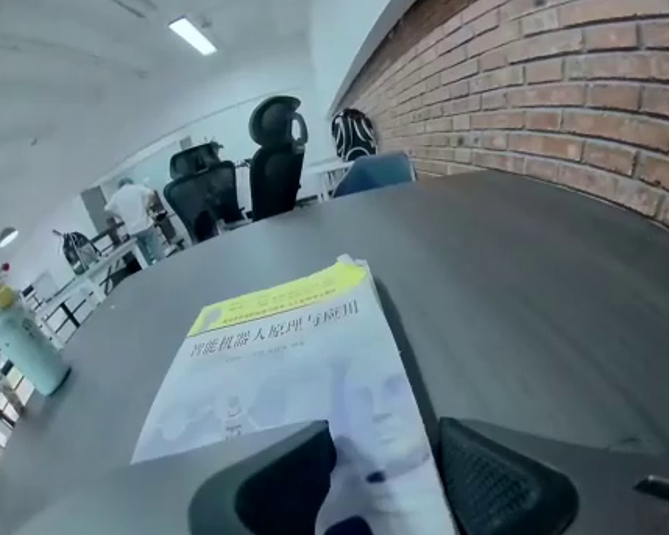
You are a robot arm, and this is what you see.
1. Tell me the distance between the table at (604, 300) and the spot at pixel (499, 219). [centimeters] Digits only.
20.5
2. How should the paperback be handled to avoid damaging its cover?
Grip it gently, without creasing the cover
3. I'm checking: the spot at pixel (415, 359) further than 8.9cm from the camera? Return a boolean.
true
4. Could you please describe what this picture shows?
A gripper is positioned over a book with Chinese text on a dark table, with office chairs, a brick wall and a person in the background.
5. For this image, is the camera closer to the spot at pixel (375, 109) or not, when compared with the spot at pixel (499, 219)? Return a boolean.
false
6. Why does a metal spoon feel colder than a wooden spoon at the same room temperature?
Metal conducts heat away from the hand more quickly than wood does.
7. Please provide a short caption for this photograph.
Paperback book on a dark table
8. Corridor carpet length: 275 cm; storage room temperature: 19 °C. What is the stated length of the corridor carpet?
275 cm
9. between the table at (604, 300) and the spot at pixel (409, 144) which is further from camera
spot at pixel (409, 144)
